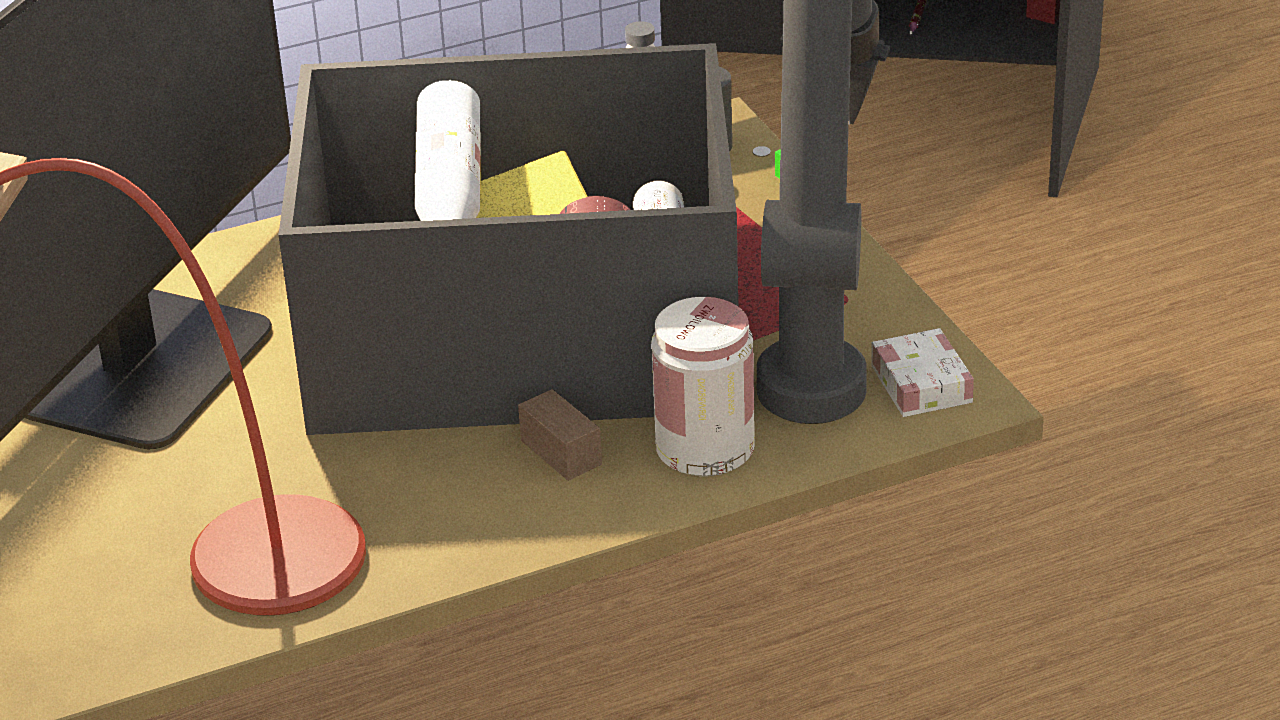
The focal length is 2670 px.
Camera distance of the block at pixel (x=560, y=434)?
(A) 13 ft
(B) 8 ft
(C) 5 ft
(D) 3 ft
B
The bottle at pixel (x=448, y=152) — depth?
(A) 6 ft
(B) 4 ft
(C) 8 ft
C
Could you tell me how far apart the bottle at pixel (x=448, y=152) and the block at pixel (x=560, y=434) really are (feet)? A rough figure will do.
1 ft
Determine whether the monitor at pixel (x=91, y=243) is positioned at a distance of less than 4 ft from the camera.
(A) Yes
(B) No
B
